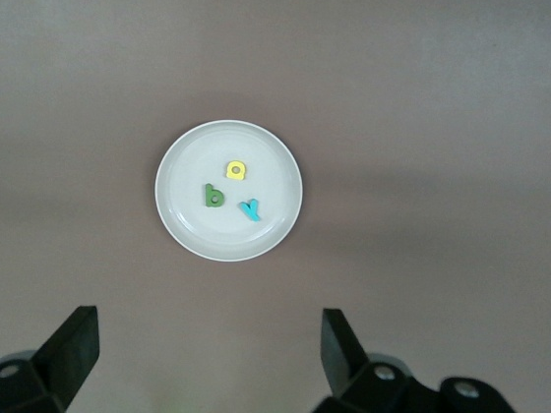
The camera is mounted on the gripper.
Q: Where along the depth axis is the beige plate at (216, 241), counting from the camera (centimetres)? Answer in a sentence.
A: Seen from the camera, the beige plate at (216, 241) lies at a depth of 54.7 cm.
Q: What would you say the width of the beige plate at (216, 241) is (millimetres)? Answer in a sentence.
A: The beige plate at (216, 241) is approximately 199 mm in width.
